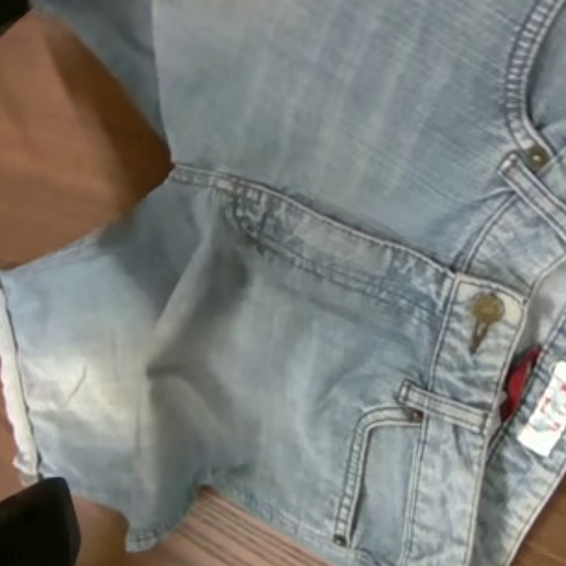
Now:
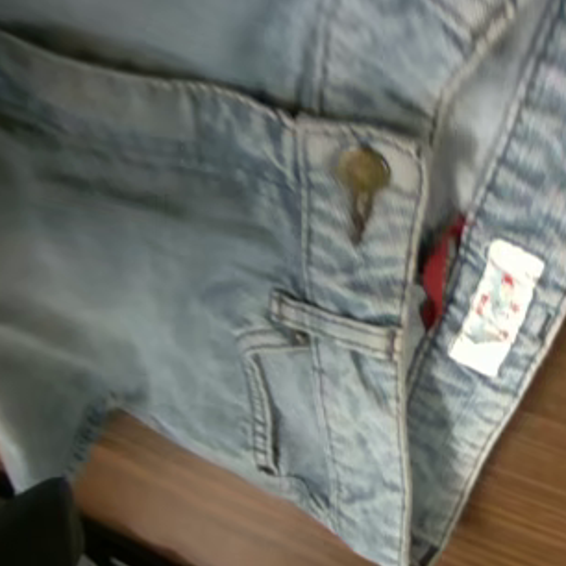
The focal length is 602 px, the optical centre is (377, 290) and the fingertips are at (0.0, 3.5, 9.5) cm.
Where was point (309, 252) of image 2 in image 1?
[438, 356]
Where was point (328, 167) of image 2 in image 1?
[467, 303]
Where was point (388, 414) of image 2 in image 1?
[471, 475]
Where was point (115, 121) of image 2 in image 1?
[341, 256]
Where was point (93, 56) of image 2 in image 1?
[339, 219]
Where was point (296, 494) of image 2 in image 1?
out of view
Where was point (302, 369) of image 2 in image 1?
[408, 441]
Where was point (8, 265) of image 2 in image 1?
[211, 339]
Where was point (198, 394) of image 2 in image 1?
[299, 470]
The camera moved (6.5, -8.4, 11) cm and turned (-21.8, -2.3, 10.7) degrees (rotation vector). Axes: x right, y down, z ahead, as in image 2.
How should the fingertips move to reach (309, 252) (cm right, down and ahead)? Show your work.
Match in image 1: (438, 356)
Lens distortion: small
Without the rotation = (438, 356) rotated by (21.8, 2.3, -10.7) degrees = (455, 108)
Parallax in x = 455 − 309 = 146 px
Pixels from centre = 455 − 377 = 78 px
Depth = (focal length × move right − pixels from centre × move ahead) / parallax = (602 × 6.5 − 78 × 11) / 146 = (3913 − 858) / 146 = 3055 / 146 = 20.9 cm
Right of the camera = (x − centre x) × depth / focal length = (309 − 377) × 20.9 / 602 = -2.4 cm
Down from the camera = (y − centre y) × depth / focal length = (252 − 290) × 20.9 / 602 = -1.3 cm
Offset = (right, down, depth) − fingertips = (-2.4, -1.3, 20.9) − (0.0, 3.5, 9.5) = (-2.4, -4.8, 11.4) cm
Is that point where the fingertips would close? no
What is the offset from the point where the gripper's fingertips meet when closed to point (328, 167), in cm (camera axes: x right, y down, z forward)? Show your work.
Match in image 1: (467, 303)
Lens distortion: small
Without the rotation = (467, 303) rotated by (21.8, 2.3, -10.7) degrees = (478, 43)
Parallax in x = 478 − 328 = 150 px
Pixels from centre = 478 − 377 = 101 px
Depth = (focal length × move right − pixels from centre × move ahead) / parallax = (602 × 6.5 − 101 × 11) / 150 = (3913 − 1111) / 150 = 2802 / 150 = 18.7 cm
Right of the camera = (x − centre x) × depth / focal length = (328 − 377) × 18.7 / 602 = -1.5 cm
Down from the camera = (y − centre y) × depth / focal length = (167 − 290) × 18.7 / 602 = -3.8 cm
Offset = (right, down, depth) − fingertips = (-1.5, -3.8, 18.7) − (0.0, 3.5, 9.5) = (-1.5, -7.3, 9.2) cm
Is that point where the fingertips would close? no
